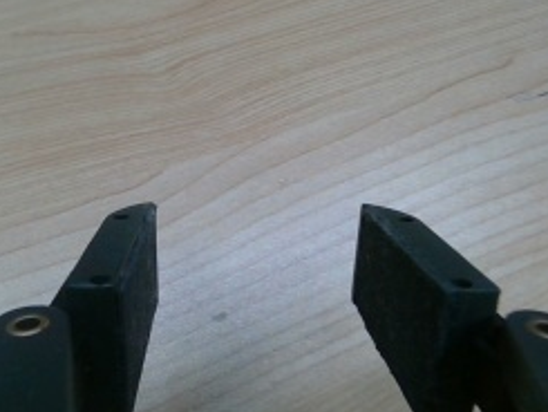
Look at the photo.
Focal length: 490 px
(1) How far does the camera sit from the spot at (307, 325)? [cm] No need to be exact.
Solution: About 14 cm from the camera.
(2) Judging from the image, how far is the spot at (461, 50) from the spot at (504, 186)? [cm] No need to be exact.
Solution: I get 7 cm.
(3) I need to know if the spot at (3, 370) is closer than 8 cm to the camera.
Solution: Yep.
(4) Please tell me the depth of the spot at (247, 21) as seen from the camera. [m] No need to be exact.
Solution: Around 0.22 m.
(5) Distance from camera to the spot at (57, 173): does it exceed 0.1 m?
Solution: Yep.
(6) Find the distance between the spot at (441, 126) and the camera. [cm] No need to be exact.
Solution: Roughly 19 cm.
